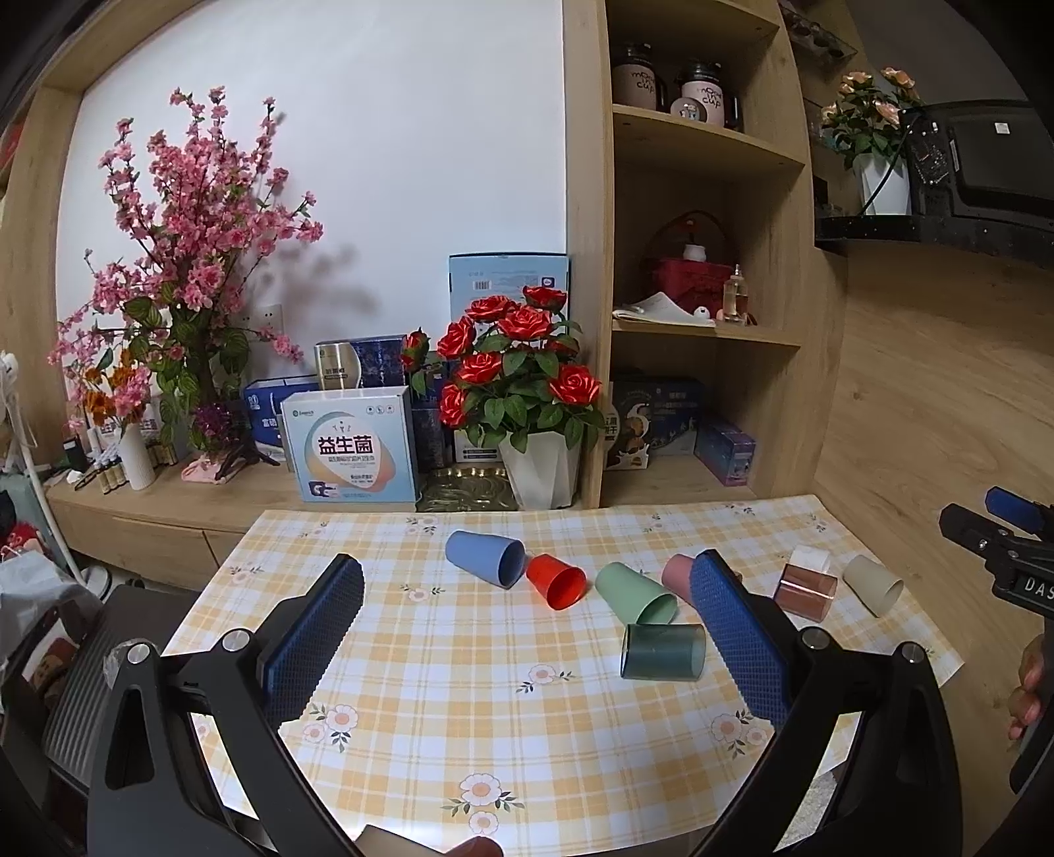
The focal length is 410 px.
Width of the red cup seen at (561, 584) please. 5.8 cm
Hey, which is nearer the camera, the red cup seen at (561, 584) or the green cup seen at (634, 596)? the green cup
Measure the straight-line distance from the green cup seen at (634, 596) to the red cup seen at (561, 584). 11.8 cm
